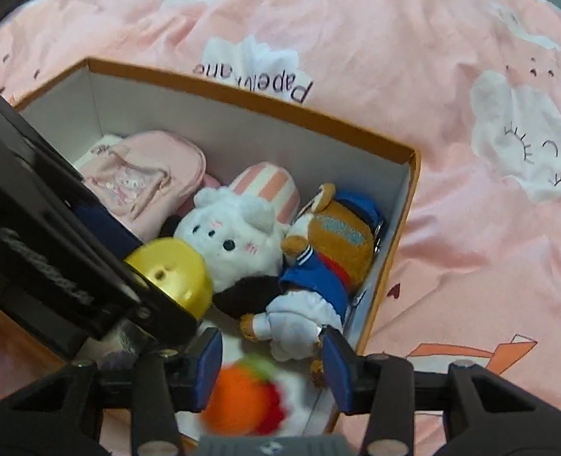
**Question:** distance from camera to point (520,71)? Roughly is fine.
**Answer:** 38 cm.

**Question:** What's the range from the camera to point (111,159)? Roughly is fine.
**Answer:** 29 cm.

**Question:** How far into the scene is point (7,53), counting from the camera? Roughly is fine.
**Answer:** 45 cm.

**Question:** How far does point (68,57) sit from point (520,71)? Roughly is fine.
**Answer:** 58 cm.

**Question:** Please tell me the depth of point (226,33) as seen from the camera. Roughly is fine.
**Answer:** 41 cm.

**Question:** Could you estimate how far point (68,57) is from the camera? Roughly is fine.
**Answer:** 43 cm.

**Question:** What distance is point (558,228) from the camera at? Roughly is fine.
**Answer:** 31 cm.

**Question:** How far are point (7,53) and point (558,228) from each other? Roughly is fine.
**Answer:** 75 cm.

